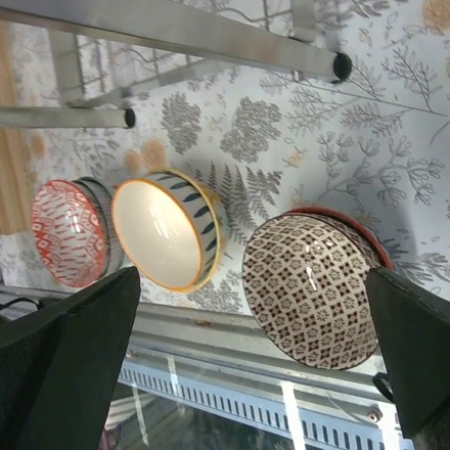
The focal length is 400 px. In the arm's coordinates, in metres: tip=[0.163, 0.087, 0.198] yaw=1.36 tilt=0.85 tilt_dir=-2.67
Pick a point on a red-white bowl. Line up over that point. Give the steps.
Red-white bowl: at (69, 230)
Where the gripper would land: (406, 181)
Gap right in the picture ≈ -0.363 m
Gap up in the picture ≈ -0.087 m
Picture right, in the arm's axes = (cos(yaw), sin(yaw)) = (cos(1.36), sin(1.36)) = (0.209, 0.978)
Picture up, in the arm's axes = (-sin(yaw), cos(yaw)) = (-0.978, 0.209)
Move = gap right × picture right + gap up × picture up = -0.363 × (0.209, 0.978) + (-0.087) × (-0.978, 0.209) = (0.009, -0.373) m
Target = tip + move = (0.163, 0.087) + (0.009, -0.373) = (0.172, -0.286) m
Distance to move = √(0.009² + (-0.373)²) = 0.373 m
Already lined up (within 0.02 m)? 0.373 ≥ 0.02, so no
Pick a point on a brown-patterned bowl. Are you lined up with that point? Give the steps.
Brown-patterned bowl: at (282, 260)
Where the gripper would land: (406, 181)
Gap right in the picture ≈ -0.079 m
Gap up in the picture ≈ -0.066 m
Picture right, in the arm's axes = (cos(yaw), sin(yaw)) = (cos(1.36), sin(1.36)) = (0.209, 0.978)
Picture up, in the arm's axes = (-sin(yaw), cos(yaw)) = (-0.978, 0.209)
Move = gap right × picture right + gap up × picture up = -0.079 × (0.209, 0.978) + (-0.066) × (-0.978, 0.209) = (0.048, -0.091) m
Target = tip + move = (0.163, 0.087) + (0.048, -0.091) = (0.211, -0.004) m
Distance to move = √(0.048² + (-0.091)²) = 0.103 m
Lined up (within 0.02 m)? 0.103 ≥ 0.02, so no
